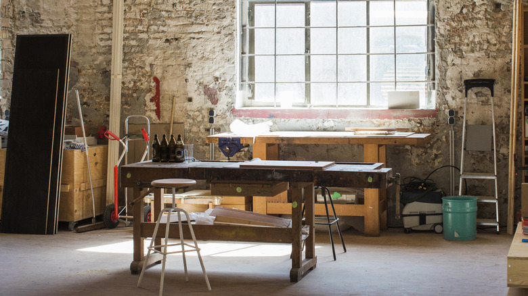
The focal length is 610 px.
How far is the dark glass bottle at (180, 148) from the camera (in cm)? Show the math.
Opposite edges: (180, 134), (179, 162)
Physical span ≈ 22.2 cm
Span in pixels = √((180 - 179)² + (162 - 134)²) = 28 px
Distance from the camera = focal length · physical span / span in pixels = 610 · 22.2 / 28 = 483.6 cm
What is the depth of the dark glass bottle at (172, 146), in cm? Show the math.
Opposite edges: (172, 134), (170, 162)
Physical span ≈ 22.5 cm
Span in pixels = √((172 - 170)² + (162 - 134)²) = 28 px
Distance from the camera = focal length · physical span / span in pixels = 610 · 22.5 / 28 = 490.2 cm
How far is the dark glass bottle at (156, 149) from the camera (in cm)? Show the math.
Opposite edges: (155, 134), (156, 162)
Physical span ≈ 23.1 cm
Span in pixels = √((156 - 155)² + (162 - 134)²) = 28 px
Distance from the camera = focal length · physical span / span in pixels = 610 · 23.1 / 28 = 503.2 cm
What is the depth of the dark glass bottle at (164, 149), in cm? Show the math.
Opposite edges: (163, 134), (163, 162)
Physical span ≈ 22.5 cm
Span in pixels = 162 - 134 = 28 px
Distance from the camera = focal length · physical span / span in pixels = 610 · 22.5 / 28 = 490.2 cm
